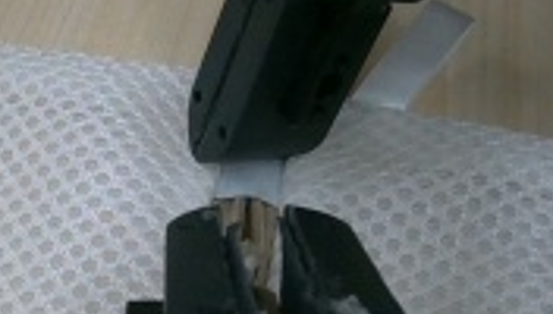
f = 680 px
If I'm looking through this camera, how far away is the spot at column 410, row 14? I need it in centimeters. 16.5 centimeters
If I'm looking through this camera, how far away is the spot at column 51, row 167? I need it in centimeters. 13.5 centimeters
If I'm looking through this camera, how far away is the spot at column 378, row 167? I need it in centimeters. 13.9 centimeters
If I'm looking through this camera, how far away is the spot at column 476, row 224? I need it in centimeters. 13.4 centimeters
If I'm looking through this camera, how far away is the spot at column 186, row 120? I need it in centimeters. 14.4 centimeters
